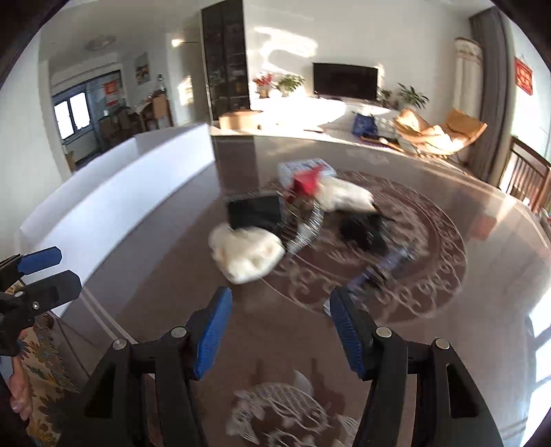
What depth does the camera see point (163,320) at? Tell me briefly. 7.3 in from the camera.
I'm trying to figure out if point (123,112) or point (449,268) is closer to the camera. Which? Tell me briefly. That would be point (449,268).
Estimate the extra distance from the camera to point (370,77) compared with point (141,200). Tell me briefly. Point (370,77) sits 65.6 in further back.
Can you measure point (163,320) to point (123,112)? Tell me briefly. Straight line: 196.7 in.
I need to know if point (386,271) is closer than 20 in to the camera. Yes
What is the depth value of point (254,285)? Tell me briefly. The depth is 8.6 in.
